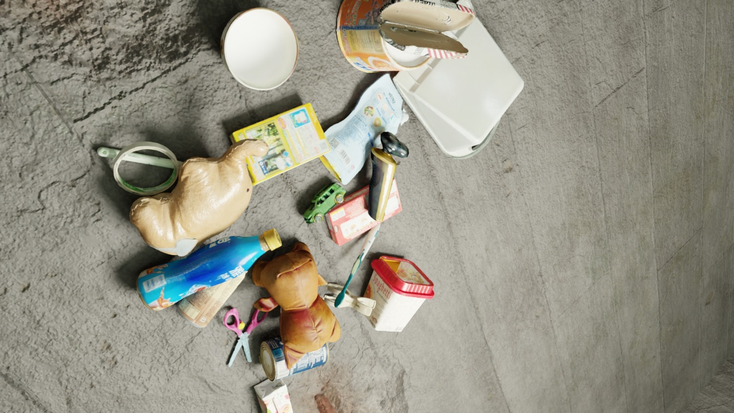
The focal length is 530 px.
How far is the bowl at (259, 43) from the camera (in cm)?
76.9
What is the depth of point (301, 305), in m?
0.864
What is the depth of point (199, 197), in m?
0.733
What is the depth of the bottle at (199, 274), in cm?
80.1
